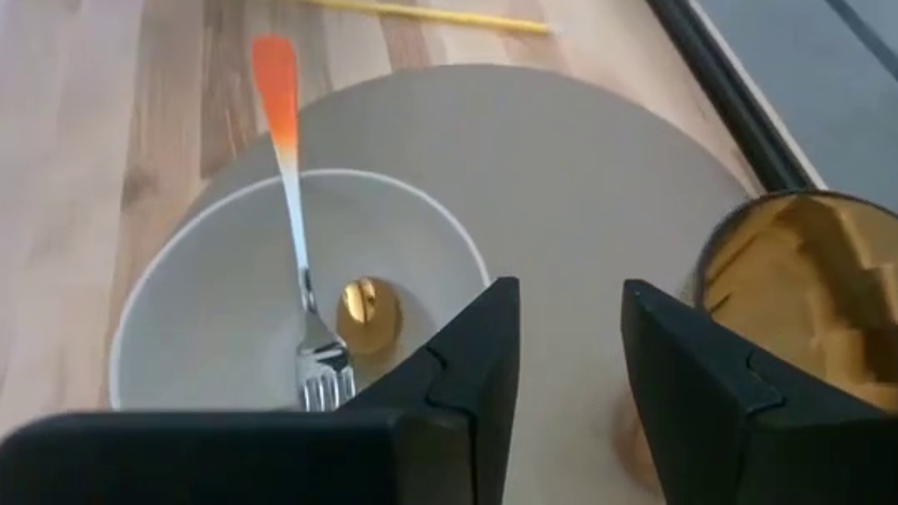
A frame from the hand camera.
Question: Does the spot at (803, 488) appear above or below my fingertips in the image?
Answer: Below.

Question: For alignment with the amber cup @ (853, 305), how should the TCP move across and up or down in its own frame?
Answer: Right 0.096 m, then down 0.036 m.

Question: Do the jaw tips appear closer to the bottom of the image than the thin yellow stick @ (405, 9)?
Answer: Yes.

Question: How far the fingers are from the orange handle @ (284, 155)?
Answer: About 0.191 m.

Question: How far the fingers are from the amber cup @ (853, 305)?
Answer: About 0.117 m.

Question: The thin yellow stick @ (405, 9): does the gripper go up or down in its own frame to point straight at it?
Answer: Up.

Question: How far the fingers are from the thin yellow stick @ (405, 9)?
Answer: About 0.381 m.

